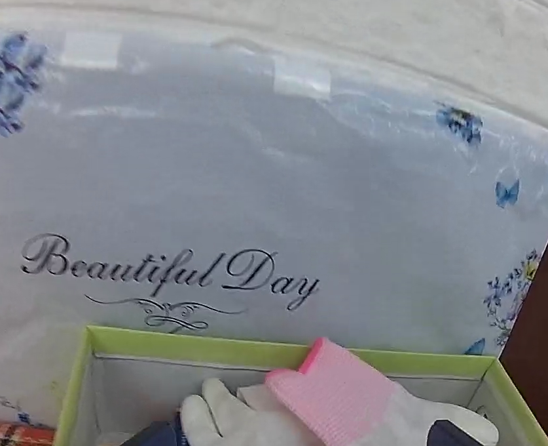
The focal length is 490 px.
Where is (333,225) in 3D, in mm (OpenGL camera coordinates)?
(33, -1, -272)

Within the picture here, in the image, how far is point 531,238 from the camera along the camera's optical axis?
293 mm

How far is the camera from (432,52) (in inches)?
10.44

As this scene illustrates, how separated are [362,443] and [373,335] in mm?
85

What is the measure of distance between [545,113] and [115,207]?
0.274 m

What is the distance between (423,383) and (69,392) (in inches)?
9.02

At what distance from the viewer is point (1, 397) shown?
11.41 inches

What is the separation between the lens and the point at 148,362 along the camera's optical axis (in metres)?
0.278

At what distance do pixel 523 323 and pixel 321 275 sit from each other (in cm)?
16.7

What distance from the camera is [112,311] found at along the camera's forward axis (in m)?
0.275

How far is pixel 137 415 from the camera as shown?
0.955 feet

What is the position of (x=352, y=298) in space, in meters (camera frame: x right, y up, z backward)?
(0.048, -0.045, -0.292)

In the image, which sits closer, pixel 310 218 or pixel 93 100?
pixel 93 100

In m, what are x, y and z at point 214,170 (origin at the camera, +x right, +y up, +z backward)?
(-0.031, 0.027, -0.252)

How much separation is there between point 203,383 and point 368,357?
0.106 m

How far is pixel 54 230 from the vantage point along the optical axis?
9.88 inches

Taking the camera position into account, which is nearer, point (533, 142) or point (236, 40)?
point (236, 40)

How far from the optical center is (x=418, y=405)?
270mm

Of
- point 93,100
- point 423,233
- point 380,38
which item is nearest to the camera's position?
point 93,100

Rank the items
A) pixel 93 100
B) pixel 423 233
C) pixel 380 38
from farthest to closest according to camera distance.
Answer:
pixel 423 233 > pixel 380 38 > pixel 93 100

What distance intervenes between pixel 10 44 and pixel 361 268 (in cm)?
23.5

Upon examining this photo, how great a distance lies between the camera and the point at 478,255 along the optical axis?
291 mm

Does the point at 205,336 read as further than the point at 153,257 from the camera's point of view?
Yes
